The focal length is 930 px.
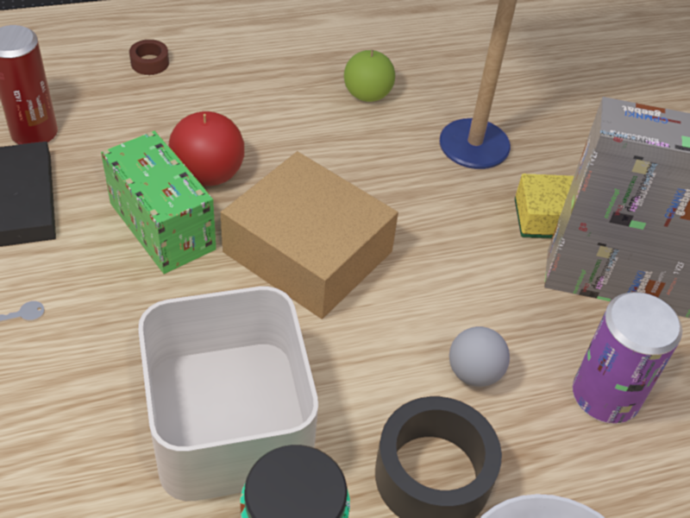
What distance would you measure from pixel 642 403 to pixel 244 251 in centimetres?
41.1

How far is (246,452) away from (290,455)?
99 millimetres

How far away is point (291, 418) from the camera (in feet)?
2.770

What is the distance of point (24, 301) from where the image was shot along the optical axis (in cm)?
91.2

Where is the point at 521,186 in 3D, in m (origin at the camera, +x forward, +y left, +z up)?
(1.018, -0.194, 0.079)

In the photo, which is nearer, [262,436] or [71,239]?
[262,436]

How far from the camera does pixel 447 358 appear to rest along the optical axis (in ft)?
2.959

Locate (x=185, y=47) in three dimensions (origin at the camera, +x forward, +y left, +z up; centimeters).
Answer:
(118.9, 20.4, 27.2)

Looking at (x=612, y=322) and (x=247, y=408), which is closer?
(x=612, y=322)

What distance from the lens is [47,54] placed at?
45.69 inches

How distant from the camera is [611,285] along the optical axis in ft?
3.093

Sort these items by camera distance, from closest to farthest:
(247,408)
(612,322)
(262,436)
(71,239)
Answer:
(262,436) < (612,322) < (247,408) < (71,239)

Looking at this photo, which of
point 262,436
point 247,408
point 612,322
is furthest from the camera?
point 247,408

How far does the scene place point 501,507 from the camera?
0.765 meters

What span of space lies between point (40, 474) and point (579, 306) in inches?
21.49

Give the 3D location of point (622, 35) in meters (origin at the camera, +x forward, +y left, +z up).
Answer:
(1.268, -0.380, 0.305)

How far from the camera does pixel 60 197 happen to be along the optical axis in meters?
1.006

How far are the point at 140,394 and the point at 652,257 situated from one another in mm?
506

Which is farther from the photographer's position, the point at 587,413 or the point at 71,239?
the point at 71,239

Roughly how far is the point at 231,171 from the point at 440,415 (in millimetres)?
362

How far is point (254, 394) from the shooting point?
0.858m

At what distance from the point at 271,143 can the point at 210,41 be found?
0.207 m

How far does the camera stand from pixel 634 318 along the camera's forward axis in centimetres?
79.4
